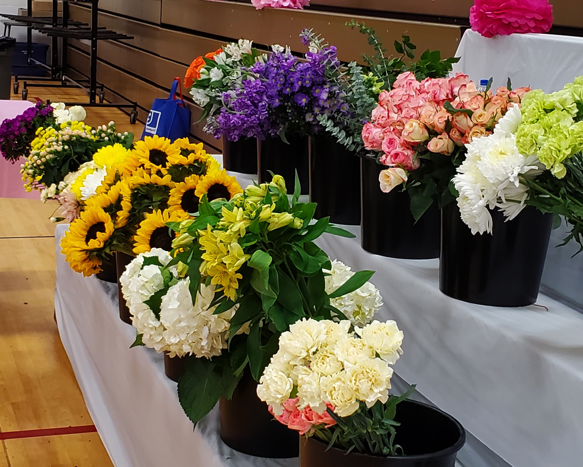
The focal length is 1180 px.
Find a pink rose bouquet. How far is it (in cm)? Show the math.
Location: (431, 131)
Edges: (379, 175), (509, 84)
Apparent size = √((509 − 379)² + (175 − 84)²) = 159 px
Actual size ≈ 30.5 cm
Distance = focal length × actual size / apparent size = 1180 × 30.5 / 159 = 226.4 cm
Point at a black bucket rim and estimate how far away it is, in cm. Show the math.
Location: (414, 456)
Edges: (303, 442), (464, 434)
Apparent size = √((464 − 303)² + (442 − 434)²) = 161 px
Actual size ≈ 26.7 cm
Distance = focal length × actual size / apparent size = 1180 × 26.7 / 161 = 195.7 cm
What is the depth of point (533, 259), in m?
2.243
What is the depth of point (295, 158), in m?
3.226
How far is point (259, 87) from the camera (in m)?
2.881
